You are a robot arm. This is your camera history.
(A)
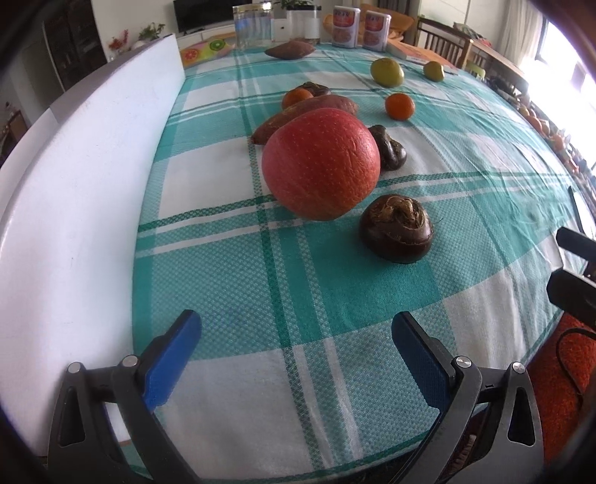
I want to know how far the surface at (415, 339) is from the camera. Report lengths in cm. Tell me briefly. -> Somewhere near 8.3 cm.
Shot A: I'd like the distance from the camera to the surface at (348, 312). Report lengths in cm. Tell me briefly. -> 11.9 cm.
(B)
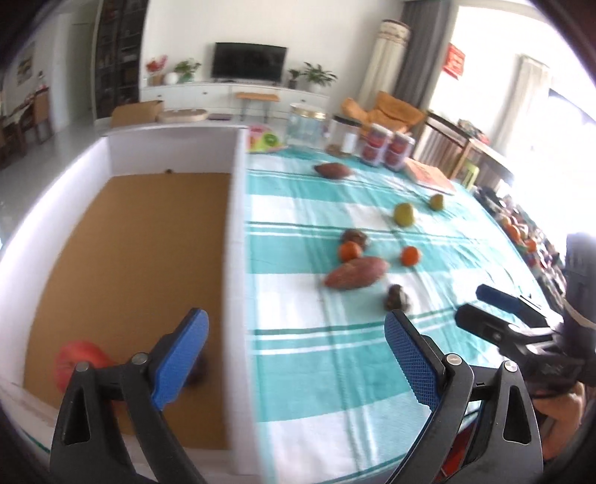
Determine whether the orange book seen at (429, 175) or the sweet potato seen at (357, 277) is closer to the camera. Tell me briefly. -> Should be the sweet potato.
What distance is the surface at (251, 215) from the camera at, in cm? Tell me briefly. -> Maybe 35.8 cm.
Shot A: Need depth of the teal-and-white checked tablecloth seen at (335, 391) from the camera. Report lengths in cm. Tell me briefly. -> Approximately 9.9 cm.
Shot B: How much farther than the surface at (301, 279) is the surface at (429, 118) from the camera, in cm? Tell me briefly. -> 164.3 cm.
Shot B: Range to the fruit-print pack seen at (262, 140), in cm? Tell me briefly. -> 51.2 cm.
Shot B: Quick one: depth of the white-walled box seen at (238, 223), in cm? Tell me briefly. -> The white-walled box seen at (238, 223) sits about 19.2 cm away.
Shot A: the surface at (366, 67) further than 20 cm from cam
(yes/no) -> Yes
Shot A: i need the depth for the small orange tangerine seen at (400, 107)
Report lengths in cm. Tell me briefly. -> The small orange tangerine seen at (400, 107) sits about 19.9 cm away.
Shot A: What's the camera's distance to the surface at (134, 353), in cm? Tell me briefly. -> About 10.3 cm.
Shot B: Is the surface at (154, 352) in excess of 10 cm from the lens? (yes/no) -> No
